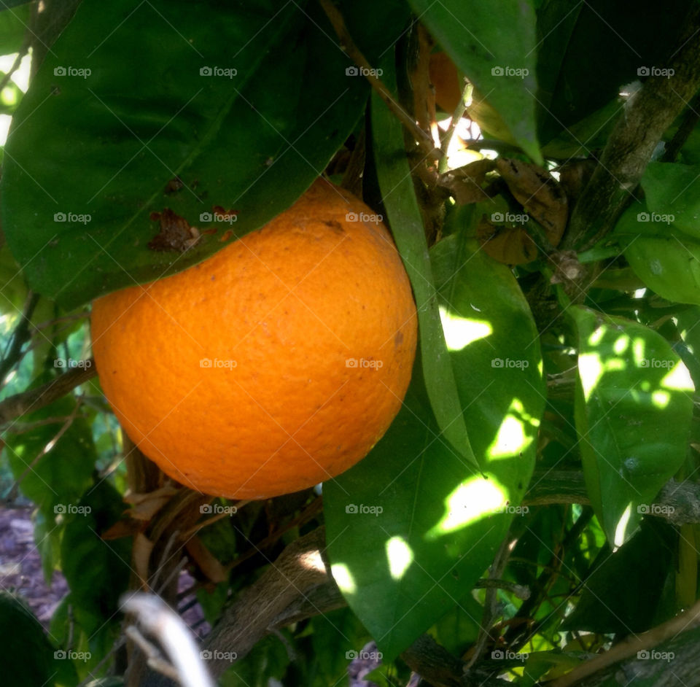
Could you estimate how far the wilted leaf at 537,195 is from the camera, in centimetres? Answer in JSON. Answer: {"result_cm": 28.4}
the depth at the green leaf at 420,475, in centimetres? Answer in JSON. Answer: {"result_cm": 29.5}
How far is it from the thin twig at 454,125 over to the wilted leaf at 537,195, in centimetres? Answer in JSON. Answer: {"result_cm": 2.9}
